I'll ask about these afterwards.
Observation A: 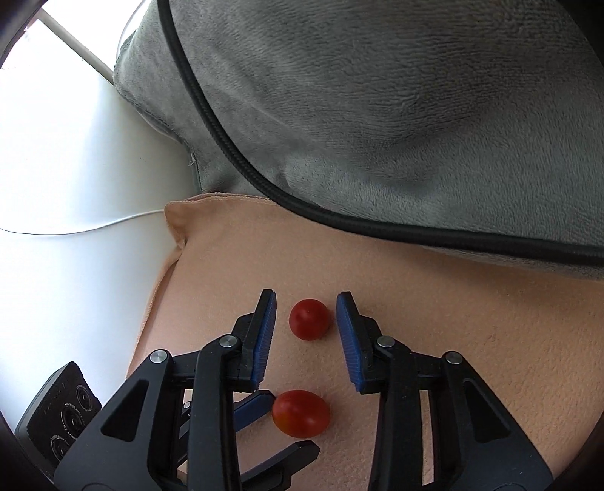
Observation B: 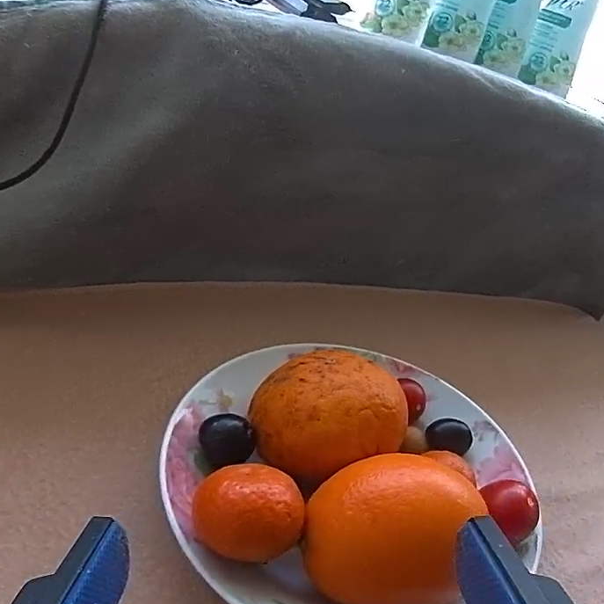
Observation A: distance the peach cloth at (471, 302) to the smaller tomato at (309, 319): 3.5 inches
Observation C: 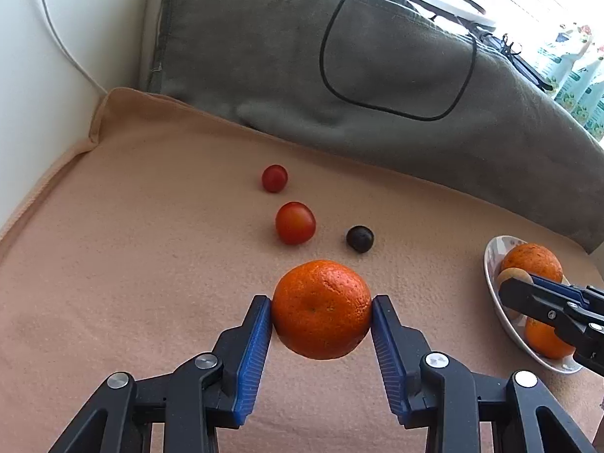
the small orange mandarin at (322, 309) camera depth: 4.1 inches
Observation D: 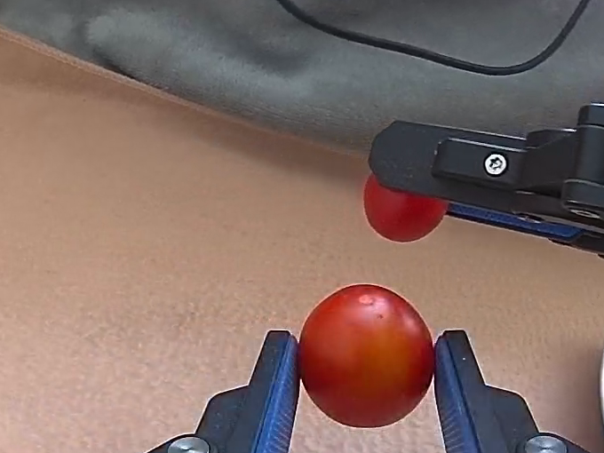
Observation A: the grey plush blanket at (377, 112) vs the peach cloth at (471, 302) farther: the peach cloth
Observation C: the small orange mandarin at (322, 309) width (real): 1.5 inches
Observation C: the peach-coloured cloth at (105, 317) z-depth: 5.8 inches
